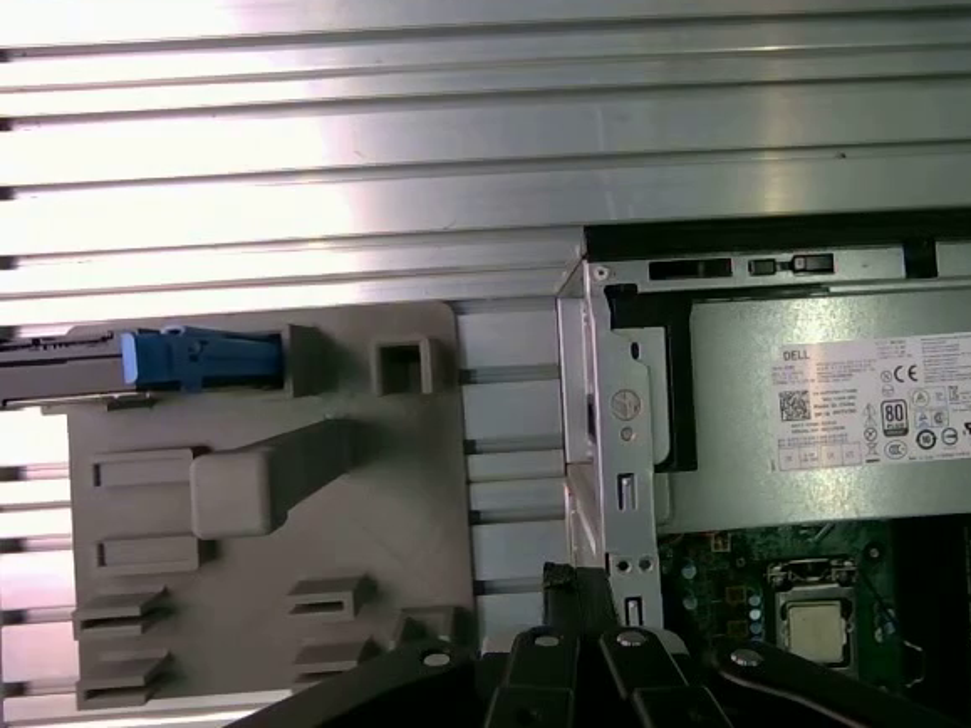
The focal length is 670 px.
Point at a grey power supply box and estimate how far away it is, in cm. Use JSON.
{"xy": [869, 401], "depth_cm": 22.2}
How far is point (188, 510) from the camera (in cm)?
36.2
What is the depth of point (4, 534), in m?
0.368
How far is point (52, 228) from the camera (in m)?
0.374
